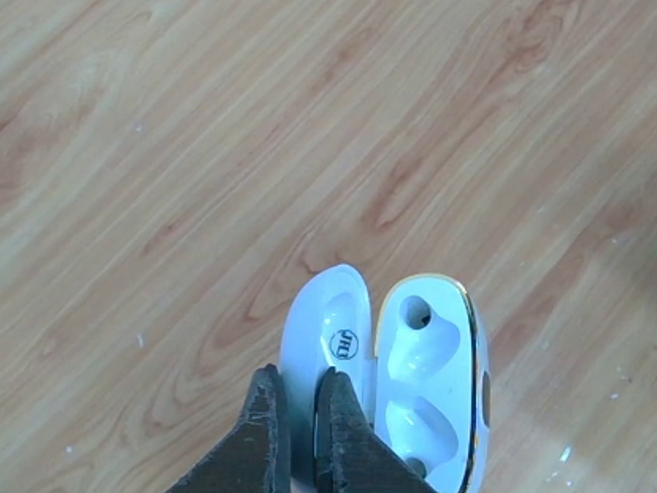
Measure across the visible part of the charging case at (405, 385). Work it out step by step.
True size ≈ 4.6 cm
Opposite edges: (281, 373), (488, 394)
Size in pixels = √((488 - 281)² + (394 - 373)²) = 208 px
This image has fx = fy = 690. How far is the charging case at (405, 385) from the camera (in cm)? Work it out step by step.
Distance = focal length · true size / size in pixels = 690 · 4.6 / 208 = 15.3 cm
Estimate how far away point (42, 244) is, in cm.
37.6
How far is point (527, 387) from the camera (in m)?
0.34
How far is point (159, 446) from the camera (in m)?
0.34
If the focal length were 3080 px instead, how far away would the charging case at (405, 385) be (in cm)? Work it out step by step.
Distance = focal length · true size / size in pixels = 3080 · 4.6 / 208 = 68.1 cm
